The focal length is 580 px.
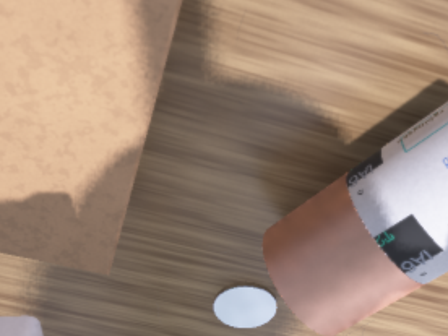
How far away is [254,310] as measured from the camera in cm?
19.0

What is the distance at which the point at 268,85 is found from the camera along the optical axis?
0.14 meters

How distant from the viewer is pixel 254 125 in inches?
5.87

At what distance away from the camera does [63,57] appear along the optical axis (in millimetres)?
113
